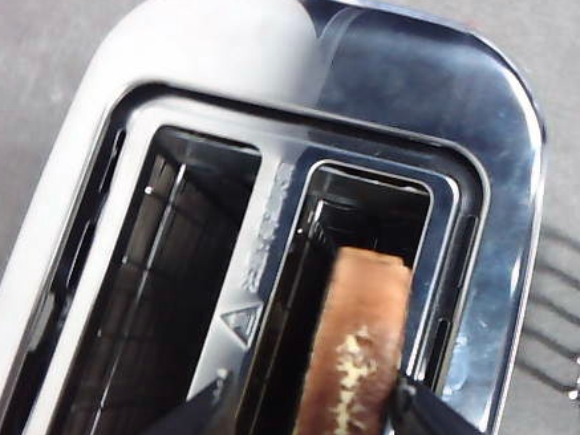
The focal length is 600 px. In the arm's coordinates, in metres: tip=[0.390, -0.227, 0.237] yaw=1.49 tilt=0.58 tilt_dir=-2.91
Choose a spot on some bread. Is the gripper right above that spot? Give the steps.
Bread: at (344, 390)
Going straight down, the gripper lands at: (313, 391)
Error right in the picture ≈ 0.008 m
Error up in the picture ≈ 0.000 m
Picture right, in the arm's axes = (cos(yaw), sin(yaw)) = (cos(1.49), sin(1.49)) = (0.081, 0.997)
Picture up, in the arm's axes = (-sin(yaw), cos(yaw)) = (-0.997, 0.081)
Move = error right × picture right + error up × picture up = 0.008 × (0.081, 0.997) + 0.000 × (-0.997, 0.081) = (0.001, 0.008) m
Goal = tip + move = (0.390, -0.227) + (0.001, 0.008) = (0.391, -0.219) m
Length of the move = √(0.001² + 0.008²) = 0.008 m
Lined up (within 0.02 m)? 0.008 < 0.02, so yes
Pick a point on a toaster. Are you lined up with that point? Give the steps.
Toaster: at (266, 44)
Going straight down, the gripper lands at: (313, 391)
Error right in the picture ≈ -0.022 m
Error up in the picture ≈ 0.109 m
Picture right, in the arm's axes = (cos(yaw), sin(yaw)) = (cos(1.49), sin(1.49)) = (0.081, 0.997)
Picture up, in the arm's axes = (-sin(yaw), cos(yaw)) = (-0.997, 0.081)
Move = error right × picture right + error up × picture up = -0.022 × (0.081, 0.997) + 0.109 × (-0.997, 0.081) = (-0.110, -0.013) m
Goal = tip + move = (0.390, -0.227) + (-0.110, -0.013) = (0.280, -0.240) m
Length of the move = √((-0.110)² + (-0.013)²) = 0.111 m
Lined up (within 0.02 m)? 0.111 ≥ 0.02, so no
